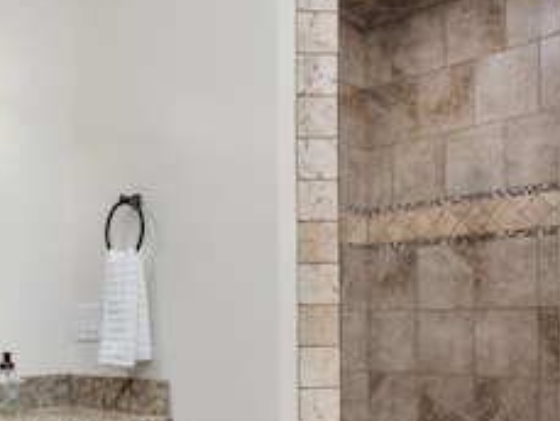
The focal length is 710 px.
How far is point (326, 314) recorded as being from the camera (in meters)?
1.72

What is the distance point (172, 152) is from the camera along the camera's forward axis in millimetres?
2079

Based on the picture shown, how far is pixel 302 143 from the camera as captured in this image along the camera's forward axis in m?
1.79

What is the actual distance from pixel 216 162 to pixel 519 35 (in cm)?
163

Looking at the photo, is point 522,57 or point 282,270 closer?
point 282,270

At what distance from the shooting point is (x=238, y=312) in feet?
6.00

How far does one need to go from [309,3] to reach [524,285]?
1539 mm

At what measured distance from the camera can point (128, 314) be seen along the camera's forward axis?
2024 millimetres

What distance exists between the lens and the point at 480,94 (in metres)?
3.08

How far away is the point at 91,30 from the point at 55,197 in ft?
1.79

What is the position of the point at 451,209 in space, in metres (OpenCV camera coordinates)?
(0.73, 0.01, 3.08)

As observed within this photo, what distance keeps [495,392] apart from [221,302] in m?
1.52

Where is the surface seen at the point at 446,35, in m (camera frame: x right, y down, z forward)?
(0.72, -0.72, 3.22)

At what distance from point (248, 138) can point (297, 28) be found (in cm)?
29

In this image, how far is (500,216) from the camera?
2.91 meters

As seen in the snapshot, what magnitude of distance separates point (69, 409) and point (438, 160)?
6.16 feet

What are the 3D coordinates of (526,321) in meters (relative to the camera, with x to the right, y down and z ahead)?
(0.99, 0.45, 2.79)

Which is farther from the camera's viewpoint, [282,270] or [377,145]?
[377,145]

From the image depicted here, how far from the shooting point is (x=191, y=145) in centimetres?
202

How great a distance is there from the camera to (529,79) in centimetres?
294
